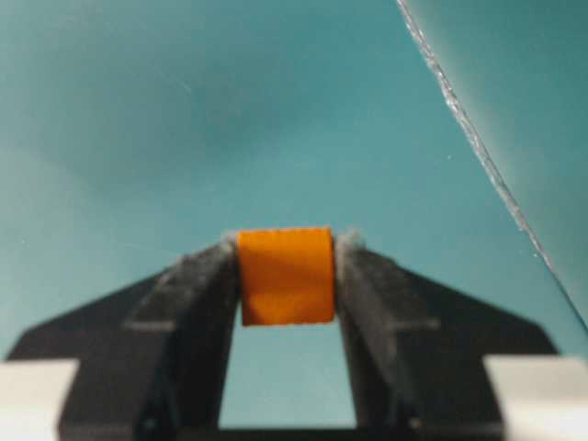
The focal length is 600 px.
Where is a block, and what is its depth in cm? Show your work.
Position in the image: (286, 277)
Endpoints: (284, 228), (288, 324)
Apparent span = √((288 − 284)² + (324 − 228)²) = 96 px
Physical span ≈ 2.3 cm
Depth = focal length × physical span / apparent span = 600 × 2.3 / 96 = 14.4 cm
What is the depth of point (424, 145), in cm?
31.5
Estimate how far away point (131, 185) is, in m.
0.304
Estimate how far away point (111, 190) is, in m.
0.303
